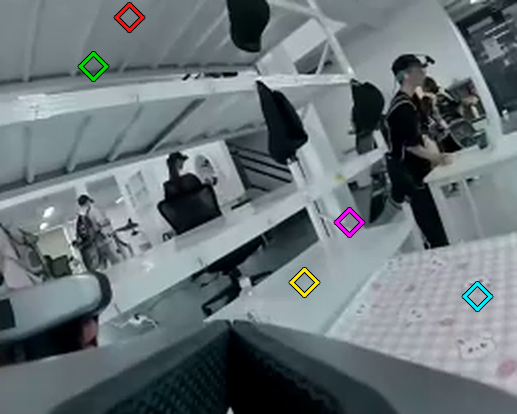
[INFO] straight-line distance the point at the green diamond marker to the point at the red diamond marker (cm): 31.8
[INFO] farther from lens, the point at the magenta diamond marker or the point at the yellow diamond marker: point at the magenta diamond marker
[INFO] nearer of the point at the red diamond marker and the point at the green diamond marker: point at the red diamond marker
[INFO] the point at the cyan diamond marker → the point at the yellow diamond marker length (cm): 73.2
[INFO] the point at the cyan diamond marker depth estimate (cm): 63.2
